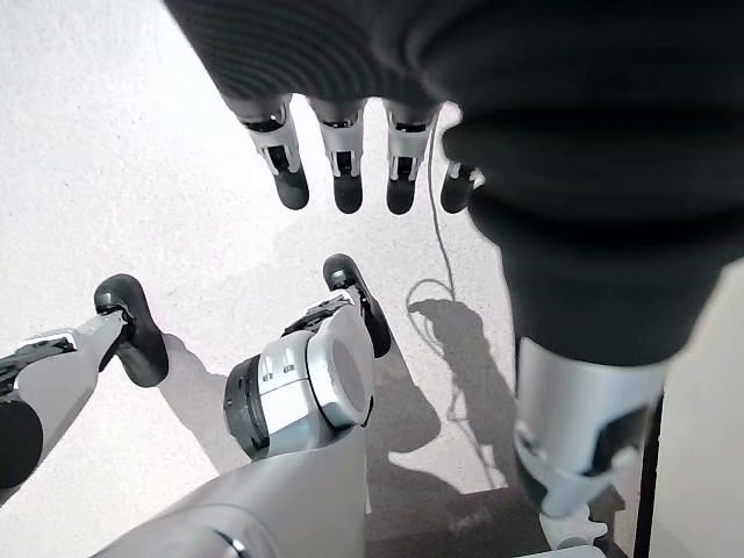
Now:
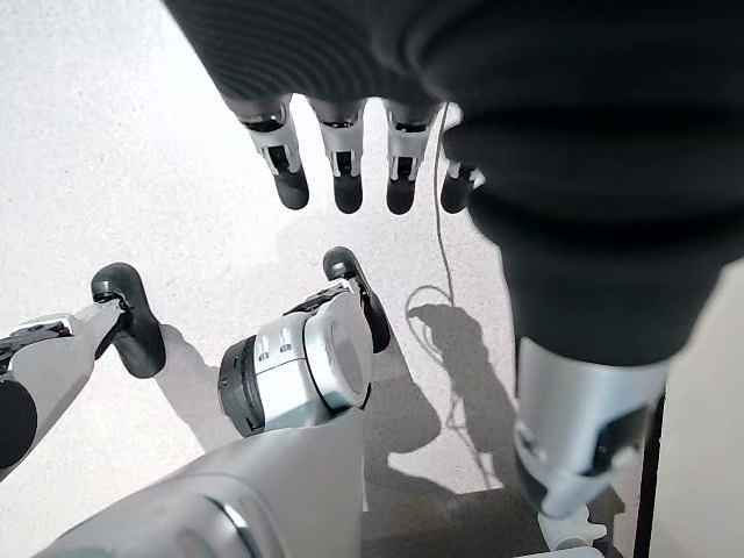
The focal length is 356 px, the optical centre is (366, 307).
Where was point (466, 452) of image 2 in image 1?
[468, 450]
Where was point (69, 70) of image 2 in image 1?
[67, 84]
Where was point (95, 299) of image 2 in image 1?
[98, 311]
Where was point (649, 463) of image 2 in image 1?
[648, 461]
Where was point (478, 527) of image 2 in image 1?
[480, 527]
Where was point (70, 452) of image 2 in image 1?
[76, 461]
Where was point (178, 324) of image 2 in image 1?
[180, 334]
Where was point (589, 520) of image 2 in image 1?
[590, 518]
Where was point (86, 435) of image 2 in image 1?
[92, 444]
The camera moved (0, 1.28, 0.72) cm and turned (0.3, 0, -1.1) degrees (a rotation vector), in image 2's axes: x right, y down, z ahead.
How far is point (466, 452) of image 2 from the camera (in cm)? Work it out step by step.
Match in image 1: (468, 450)
Lens distortion: small
With the camera's turn undone = (468, 450) rotated by (-0.3, 0, 1.1) degrees = (465, 454)
Parallax in y = 454 − 452 = 2 px, too small to triangulate
Estimated depth ≈ 63.4 cm
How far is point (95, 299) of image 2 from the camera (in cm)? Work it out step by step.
Match in image 1: (98, 311)
Lens distortion: small
With the camera's turn undone = (98, 311) rotated by (-0.3, 0, 1.1) degrees = (98, 308)
Parallax in y = 308 − 299 = 9 px, too small to triangulate
Estimated depth ≈ 56.7 cm
